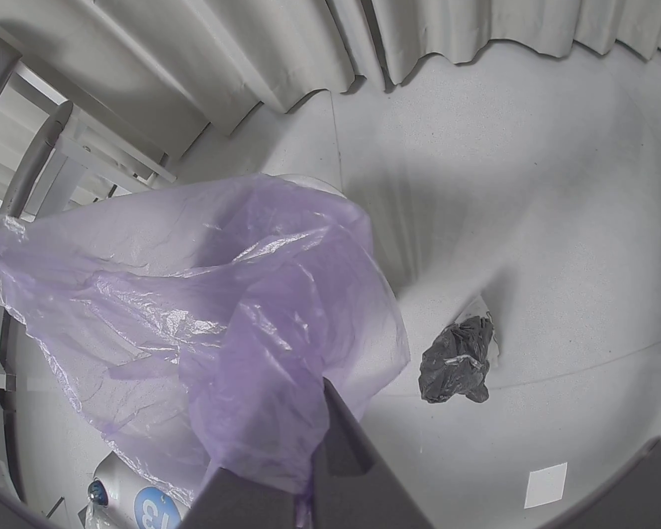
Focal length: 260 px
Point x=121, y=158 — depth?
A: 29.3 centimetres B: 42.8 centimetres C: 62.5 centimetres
C
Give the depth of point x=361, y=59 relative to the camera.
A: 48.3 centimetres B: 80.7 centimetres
A
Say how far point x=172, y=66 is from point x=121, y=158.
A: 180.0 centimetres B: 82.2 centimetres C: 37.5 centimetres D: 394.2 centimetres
C
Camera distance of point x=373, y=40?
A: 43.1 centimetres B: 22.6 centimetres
A
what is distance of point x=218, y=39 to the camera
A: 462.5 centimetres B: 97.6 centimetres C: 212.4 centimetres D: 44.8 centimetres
D
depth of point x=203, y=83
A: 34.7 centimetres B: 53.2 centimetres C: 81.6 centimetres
B
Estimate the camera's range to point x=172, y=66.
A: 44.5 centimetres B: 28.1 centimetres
A
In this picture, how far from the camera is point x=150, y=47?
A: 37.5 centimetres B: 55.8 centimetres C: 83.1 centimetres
A
